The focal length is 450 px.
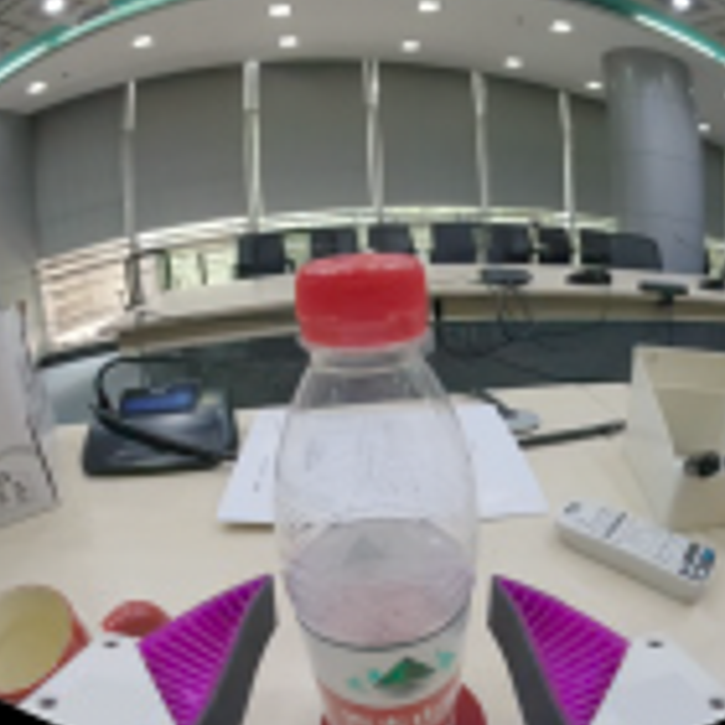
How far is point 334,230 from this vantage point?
454.2 centimetres

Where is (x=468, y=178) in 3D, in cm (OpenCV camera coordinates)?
(125.9, -228.3, 512.8)

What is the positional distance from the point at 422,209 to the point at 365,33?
2258mm

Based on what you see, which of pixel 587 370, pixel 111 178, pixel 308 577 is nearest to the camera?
pixel 308 577

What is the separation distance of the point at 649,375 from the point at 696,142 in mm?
4616

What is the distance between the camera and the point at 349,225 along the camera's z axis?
4.86 metres

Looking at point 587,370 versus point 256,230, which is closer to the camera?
point 587,370

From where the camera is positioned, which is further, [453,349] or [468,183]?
[468,183]

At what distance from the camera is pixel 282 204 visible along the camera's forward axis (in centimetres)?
476.9

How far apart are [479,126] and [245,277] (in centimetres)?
336.0

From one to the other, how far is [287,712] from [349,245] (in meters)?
4.67

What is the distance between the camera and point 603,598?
0.826 feet

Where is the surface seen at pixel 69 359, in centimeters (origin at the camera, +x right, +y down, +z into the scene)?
(-319.2, -11.8, 417.9)

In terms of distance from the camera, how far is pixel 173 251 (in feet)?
14.99

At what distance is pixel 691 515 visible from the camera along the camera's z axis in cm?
29.6

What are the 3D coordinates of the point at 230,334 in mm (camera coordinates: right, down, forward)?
(-490, -113, 1633)

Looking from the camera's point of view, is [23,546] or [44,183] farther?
[44,183]

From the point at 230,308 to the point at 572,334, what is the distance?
177.2cm

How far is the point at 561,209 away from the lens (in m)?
5.53

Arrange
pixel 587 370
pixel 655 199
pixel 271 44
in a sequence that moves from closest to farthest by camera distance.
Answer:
pixel 587 370 → pixel 655 199 → pixel 271 44

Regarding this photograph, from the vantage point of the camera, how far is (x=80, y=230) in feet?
13.88

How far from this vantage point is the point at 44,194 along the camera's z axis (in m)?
3.94

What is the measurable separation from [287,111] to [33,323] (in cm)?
366.6
